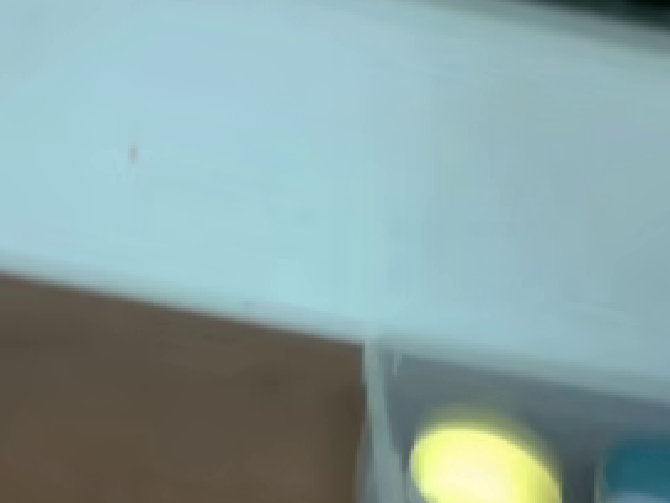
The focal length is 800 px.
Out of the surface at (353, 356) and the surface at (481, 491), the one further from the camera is the surface at (353, 356).
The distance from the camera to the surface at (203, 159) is 79.6 centimetres.
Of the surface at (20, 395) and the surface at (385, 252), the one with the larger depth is the surface at (385, 252).
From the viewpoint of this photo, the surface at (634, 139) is 75.9 centimetres away.
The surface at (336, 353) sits 84.7 centimetres from the camera.
